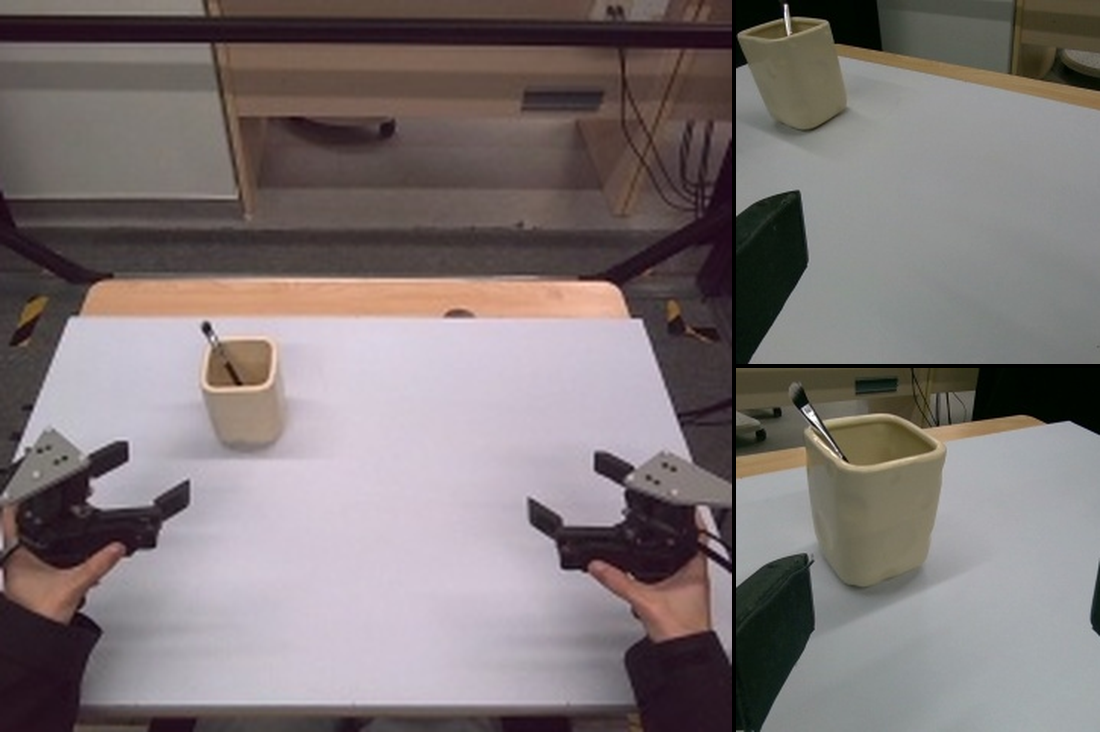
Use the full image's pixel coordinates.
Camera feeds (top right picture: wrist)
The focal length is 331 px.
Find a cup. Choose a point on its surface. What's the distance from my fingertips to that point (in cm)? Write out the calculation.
Where the fingertips would meet: at (954, 200), depth ≈ 11.2 cm
Cup: at (796, 70), depth ≈ 34.5 cm
Ahead = object depth − fingertip depth = 34.5 − 11.2 = 23.3 cm
Right of the fingertips ≈ -14.7 cm
Down from the fingertips ≈ -12.3 cm
Straight-line distance = √(ahead² + right² + down²) = √(23.3² + (-14.7)² + (-12.3)²) = 30.2 cm
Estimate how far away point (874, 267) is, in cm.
23.5
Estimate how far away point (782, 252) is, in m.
0.077
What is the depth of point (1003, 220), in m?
0.259
